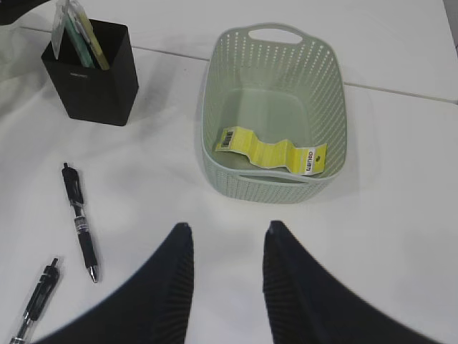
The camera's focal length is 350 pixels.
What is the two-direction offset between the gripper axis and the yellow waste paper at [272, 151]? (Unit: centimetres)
Go 6.3 centimetres to the right and 10.3 centimetres down.
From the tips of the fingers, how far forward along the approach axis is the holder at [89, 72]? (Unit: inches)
I'd say 11.3 inches.
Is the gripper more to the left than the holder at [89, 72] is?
no
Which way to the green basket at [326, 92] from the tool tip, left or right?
Pretty sure it's right.
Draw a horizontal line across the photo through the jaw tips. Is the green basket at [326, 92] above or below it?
The green basket at [326, 92] appears above the jaw tips in the photo.
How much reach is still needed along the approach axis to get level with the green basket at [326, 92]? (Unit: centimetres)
I'd say 33.3 centimetres.
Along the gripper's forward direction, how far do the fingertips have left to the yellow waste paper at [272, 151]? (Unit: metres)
About 0.307 metres, forward only.
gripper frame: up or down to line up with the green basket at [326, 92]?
To aim directly at the green basket at [326, 92], the end effector must shift, in its own frame, down.
